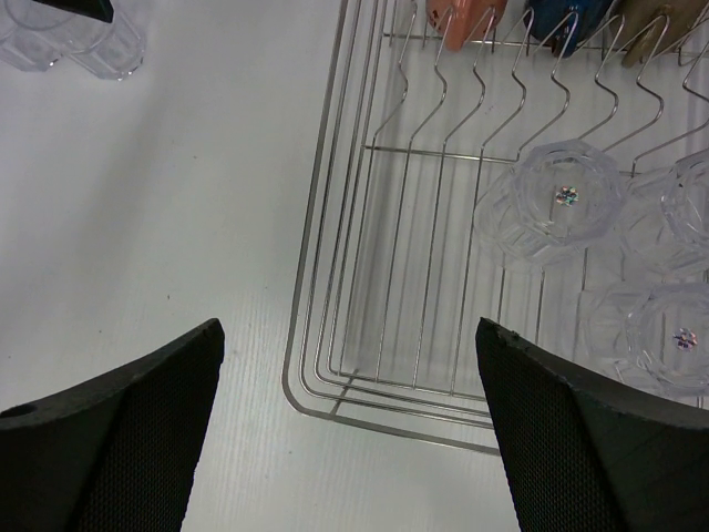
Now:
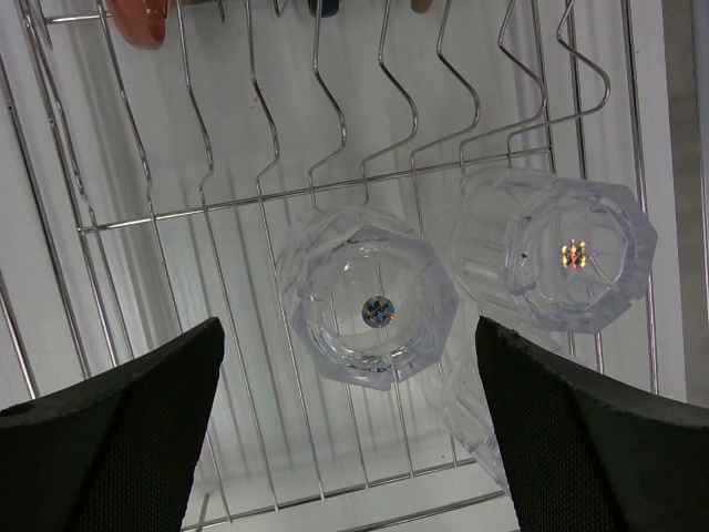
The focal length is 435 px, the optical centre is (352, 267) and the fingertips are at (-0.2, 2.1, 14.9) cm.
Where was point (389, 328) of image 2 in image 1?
[571, 209]
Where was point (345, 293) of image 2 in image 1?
[541, 181]
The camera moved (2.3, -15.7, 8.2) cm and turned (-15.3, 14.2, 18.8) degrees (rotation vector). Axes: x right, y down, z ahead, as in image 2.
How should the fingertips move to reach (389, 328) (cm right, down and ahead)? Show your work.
Same point in image 1: (571, 209)
Lens distortion: small
Corrected for the turn = (571, 209) rotated by (15.3, -14.2, -18.8) degrees = (415, 42)
Shift in y = 42 − 328 = -286 px
Pixels from centre = 42 − 267 = -225 px
Depth = (focal length × move down − pixels from centre × move ahead) / shift = (435 × (-15.7) − (-225) × 8.2) / (-286) = (-6829.5 − (-1845)) / (-286) = -4984.5 / (-286) = 17.4 cm
Right of the camera = (x − centre x) × depth / focal length = (389 − 352) × 17.4 / 435 = 1.5 cm
Down from the camera = (y − centre y) × depth / focal length = (328 − 267) × 17.4 / 435 = 2.4 cm
From the fingertips = (right, down, depth) − fingertips = (1.5, 2.4, 17.4) − (-0.2, 2.1, 14.9) = (1.7, 0.3, 2.5) cm
Is that point where the fingertips would close? no
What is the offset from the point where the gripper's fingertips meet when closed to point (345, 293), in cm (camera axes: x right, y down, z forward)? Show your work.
Same point in image 1: (541, 181)
Lens distortion: small
Corrected for the turn = (541, 181) rotated by (15.3, -14.2, -18.8) degrees = (380, 19)
Shift in y = 19 − 293 = -274 px
Pixels from centre = 19 − 267 = -248 px
Depth = (focal length × move down − pixels from centre × move ahead) / shift = (435 × (-15.7) − (-248) × 8.2) / (-274) = (-6829.5 − (-2033.6)) / (-274) = -4795.9 / (-274) = 17.5 cm
Right of the camera = (x − centre x) × depth / focal length = (345 − 352) × 17.5 / 435 = -0.3 cm
Down from the camera = (y − centre y) × depth / focal length = (293 − 267) × 17.5 / 435 = 1.0 cm
From the fingertips = (right, down, depth) − fingertips = (-0.3, 1.0, 17.5) − (-0.2, 2.1, 14.9) = (-0.1, -1.1, 2.6) cm
Is that point where the fingertips would close? no
